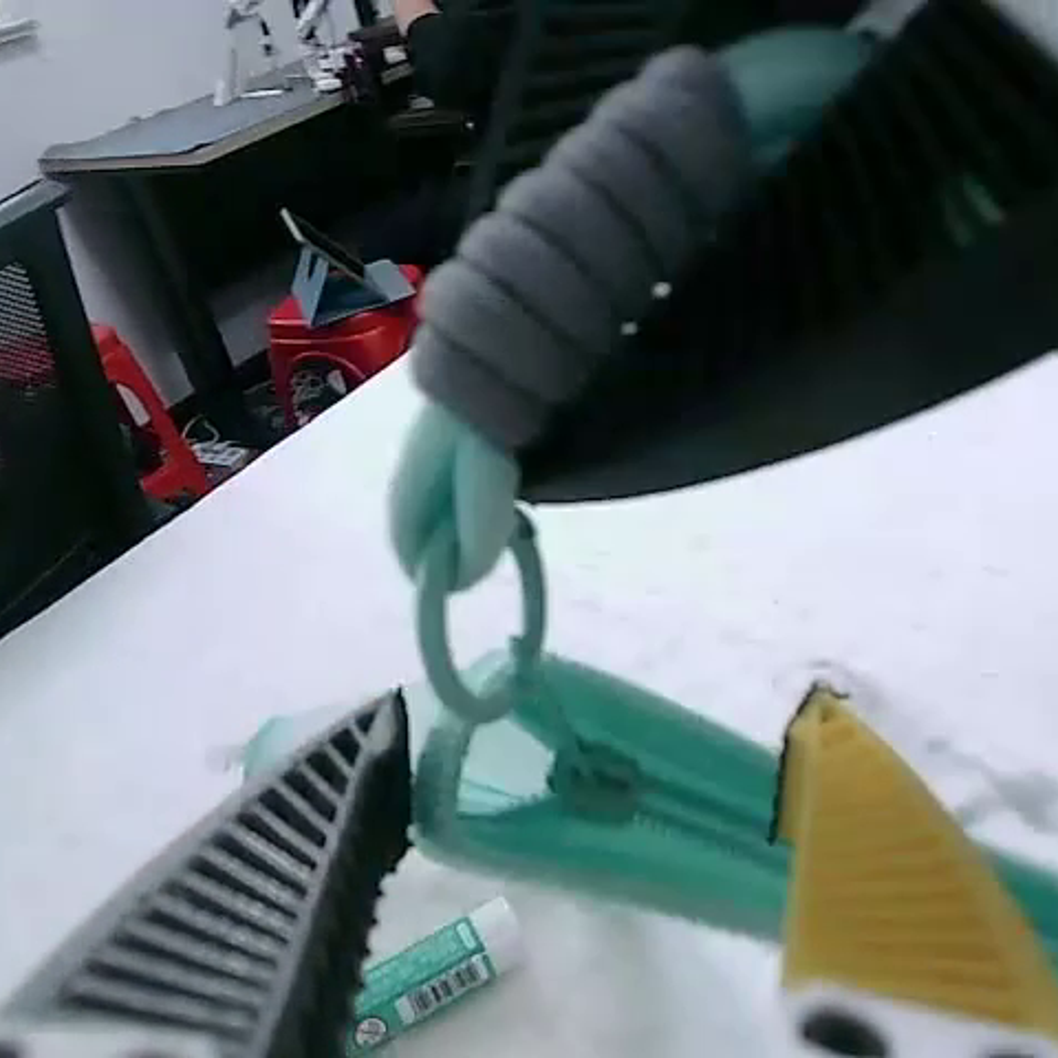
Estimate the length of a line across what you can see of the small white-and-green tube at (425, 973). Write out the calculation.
Real size ≈ 2.0 cm
Opposite edges: (408, 946), (446, 1005)
Size in pixels = √((446 - 408)² + (1005 - 946)²) = 70 px
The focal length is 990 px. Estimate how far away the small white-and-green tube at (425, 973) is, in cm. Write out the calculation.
Distance = focal length · real size / size in pixels = 990 · 2.0 / 70 = 28.3 cm
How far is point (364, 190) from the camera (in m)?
2.134
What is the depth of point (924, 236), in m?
0.079
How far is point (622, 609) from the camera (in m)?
0.431
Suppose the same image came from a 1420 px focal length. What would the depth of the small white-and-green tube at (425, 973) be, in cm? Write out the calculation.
Distance = focal length · real size / size in pixels = 1420 · 2.0 / 70 = 40.6 cm
